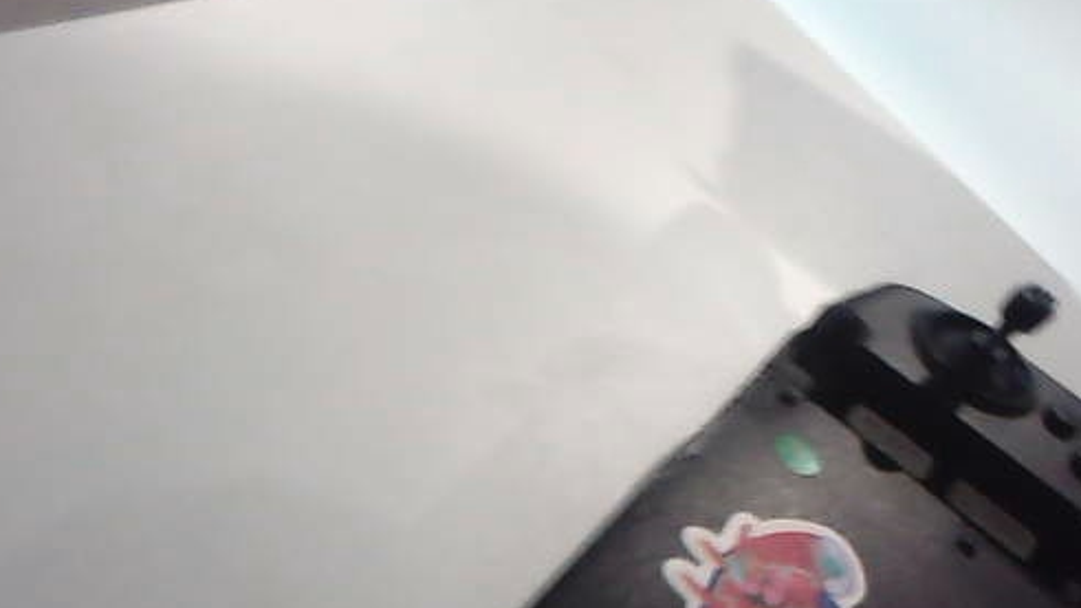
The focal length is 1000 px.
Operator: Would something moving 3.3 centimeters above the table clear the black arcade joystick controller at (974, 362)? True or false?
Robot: False.
